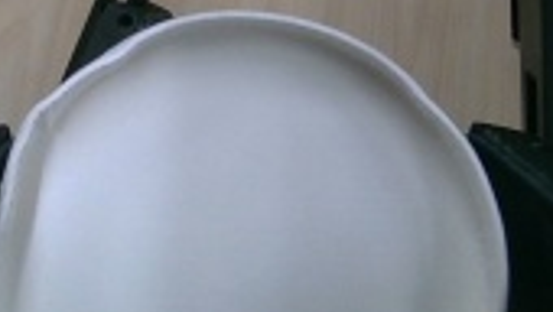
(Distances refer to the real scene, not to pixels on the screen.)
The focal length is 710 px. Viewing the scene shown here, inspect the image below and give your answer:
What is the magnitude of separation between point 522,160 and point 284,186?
3.1 centimetres

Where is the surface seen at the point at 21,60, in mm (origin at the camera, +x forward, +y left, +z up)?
(288, 109, 41)

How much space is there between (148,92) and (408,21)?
10.98 inches

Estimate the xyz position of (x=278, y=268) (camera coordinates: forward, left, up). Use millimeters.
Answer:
(81, 0, -13)

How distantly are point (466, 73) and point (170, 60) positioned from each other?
0.898 feet

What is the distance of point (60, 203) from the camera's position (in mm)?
81

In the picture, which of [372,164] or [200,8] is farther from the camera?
[200,8]

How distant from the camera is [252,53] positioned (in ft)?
0.278

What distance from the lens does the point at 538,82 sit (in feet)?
0.419

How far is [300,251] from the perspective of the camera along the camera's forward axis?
82 mm

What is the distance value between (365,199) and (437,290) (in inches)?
0.49

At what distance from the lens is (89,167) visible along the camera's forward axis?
82 mm

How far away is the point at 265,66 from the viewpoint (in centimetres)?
8.5

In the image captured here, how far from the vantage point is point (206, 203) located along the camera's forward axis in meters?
0.081

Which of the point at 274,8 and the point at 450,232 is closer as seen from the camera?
the point at 450,232

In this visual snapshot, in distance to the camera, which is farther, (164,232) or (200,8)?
(200,8)

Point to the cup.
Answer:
[245,274]

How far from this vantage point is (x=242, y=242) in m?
0.081
